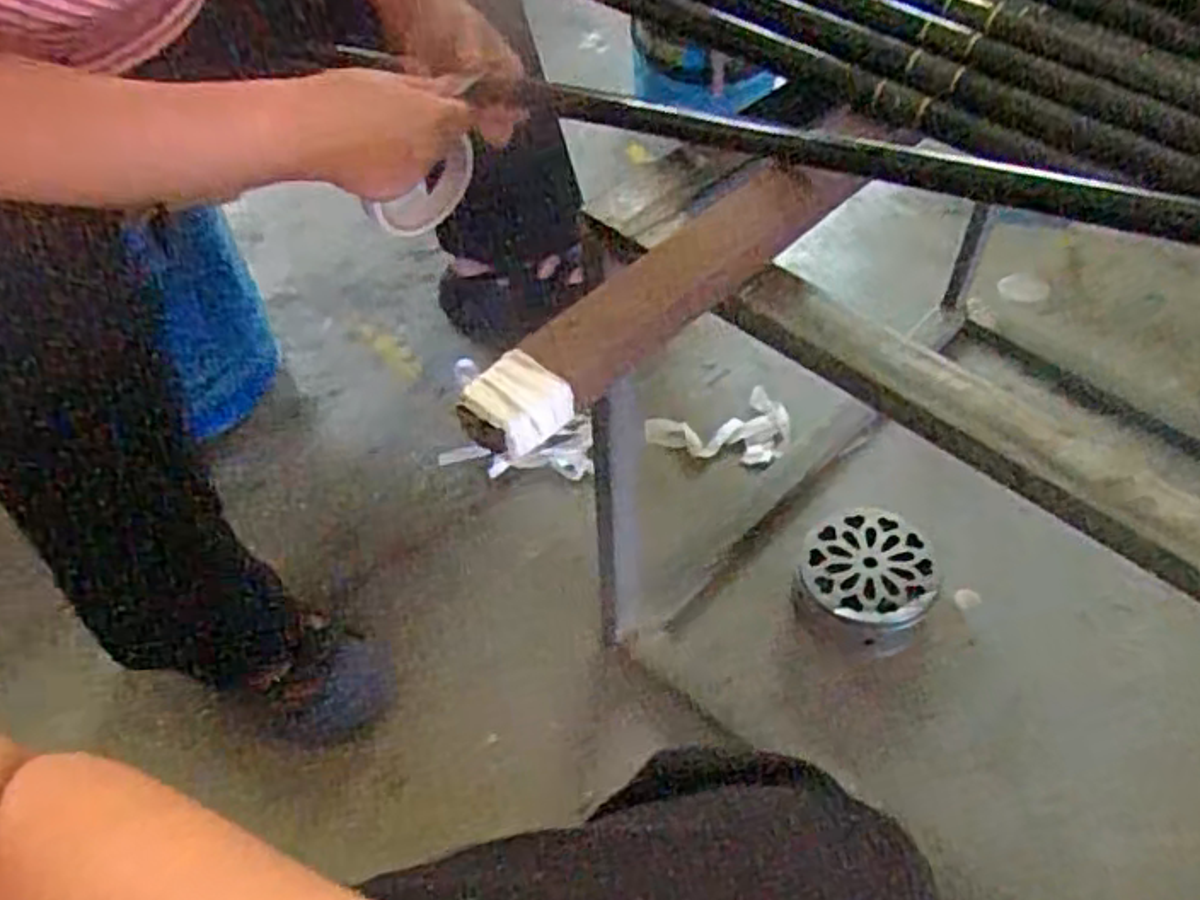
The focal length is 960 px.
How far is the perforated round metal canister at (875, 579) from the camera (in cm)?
96.5
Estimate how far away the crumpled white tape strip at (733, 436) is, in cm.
111.5
